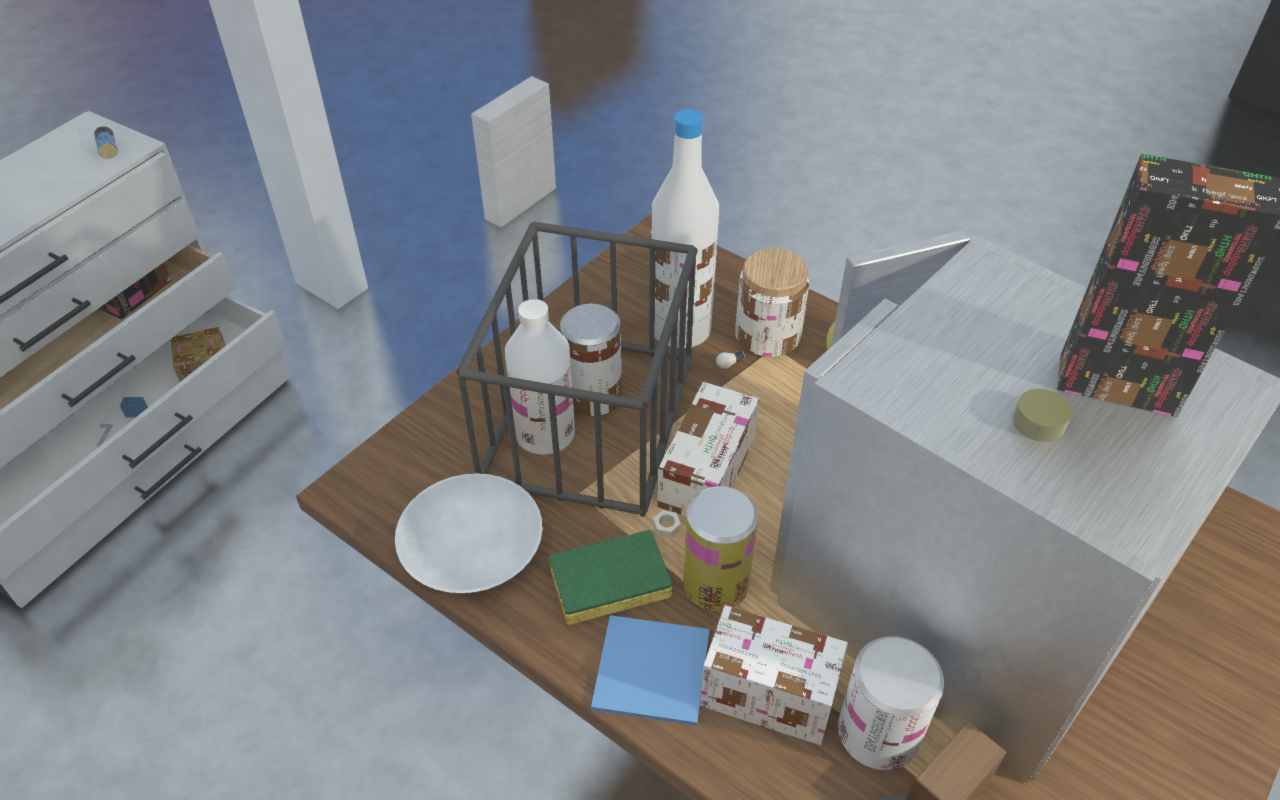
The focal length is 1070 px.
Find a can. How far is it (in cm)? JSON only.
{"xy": [719, 547], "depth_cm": 98.0}
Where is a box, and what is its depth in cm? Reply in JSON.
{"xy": [772, 674], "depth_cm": 93.2}
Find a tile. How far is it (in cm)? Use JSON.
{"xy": [651, 670], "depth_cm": 101.4}
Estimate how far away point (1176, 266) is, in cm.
72.4
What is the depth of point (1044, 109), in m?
3.095
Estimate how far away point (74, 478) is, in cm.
190.9
